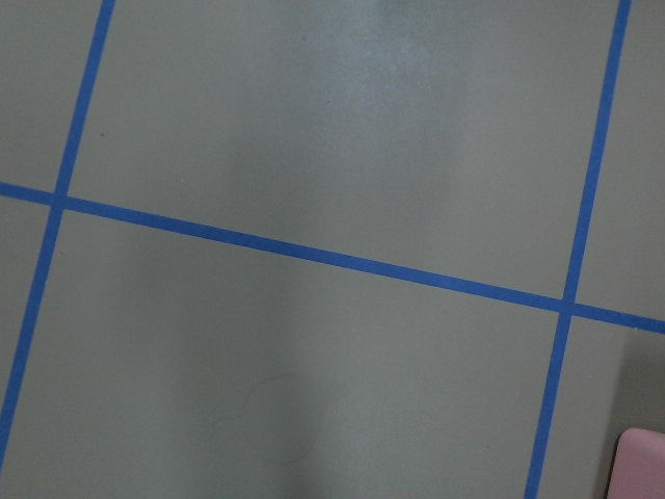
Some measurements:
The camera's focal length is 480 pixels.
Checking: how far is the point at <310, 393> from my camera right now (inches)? 14.4 inches
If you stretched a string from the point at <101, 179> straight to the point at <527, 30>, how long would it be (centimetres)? 35.3 centimetres
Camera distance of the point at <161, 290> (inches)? 14.4 inches
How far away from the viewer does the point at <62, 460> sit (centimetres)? 36.0 centimetres
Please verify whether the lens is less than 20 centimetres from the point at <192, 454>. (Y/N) N
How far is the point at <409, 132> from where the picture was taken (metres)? 0.375 metres
